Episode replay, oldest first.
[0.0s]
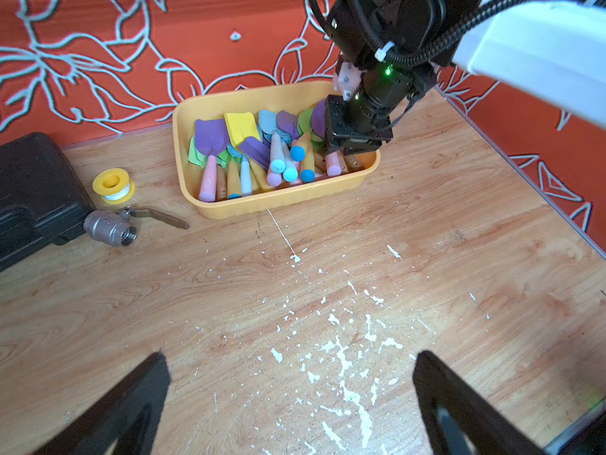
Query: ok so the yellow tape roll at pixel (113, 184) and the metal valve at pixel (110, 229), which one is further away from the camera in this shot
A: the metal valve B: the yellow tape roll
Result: B
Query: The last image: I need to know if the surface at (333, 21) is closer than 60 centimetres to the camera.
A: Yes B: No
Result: A
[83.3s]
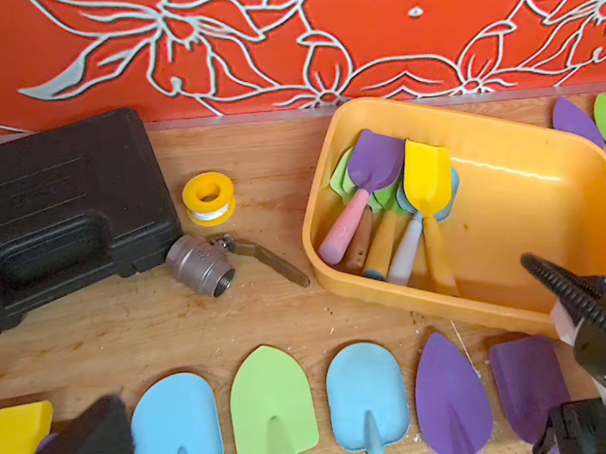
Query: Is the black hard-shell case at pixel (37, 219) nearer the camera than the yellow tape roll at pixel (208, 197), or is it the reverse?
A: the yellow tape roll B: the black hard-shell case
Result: B
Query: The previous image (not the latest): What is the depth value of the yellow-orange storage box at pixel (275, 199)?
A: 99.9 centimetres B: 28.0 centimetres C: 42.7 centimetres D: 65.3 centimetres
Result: C
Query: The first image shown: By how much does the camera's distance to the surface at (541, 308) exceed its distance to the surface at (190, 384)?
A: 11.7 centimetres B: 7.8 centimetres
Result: A
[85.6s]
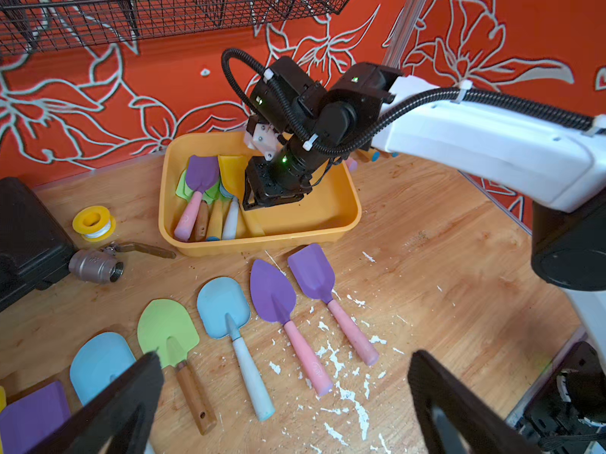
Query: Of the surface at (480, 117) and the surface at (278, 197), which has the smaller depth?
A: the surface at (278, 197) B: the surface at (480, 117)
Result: B
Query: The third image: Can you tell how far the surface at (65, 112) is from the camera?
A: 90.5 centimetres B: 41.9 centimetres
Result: B
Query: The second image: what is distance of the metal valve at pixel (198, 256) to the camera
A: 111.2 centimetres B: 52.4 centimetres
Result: B
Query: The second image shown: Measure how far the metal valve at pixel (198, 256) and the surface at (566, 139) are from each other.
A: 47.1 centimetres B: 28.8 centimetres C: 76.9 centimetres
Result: A
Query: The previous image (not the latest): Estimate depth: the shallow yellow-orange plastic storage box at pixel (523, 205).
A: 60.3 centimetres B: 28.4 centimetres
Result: A
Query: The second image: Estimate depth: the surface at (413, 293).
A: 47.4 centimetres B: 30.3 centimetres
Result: A
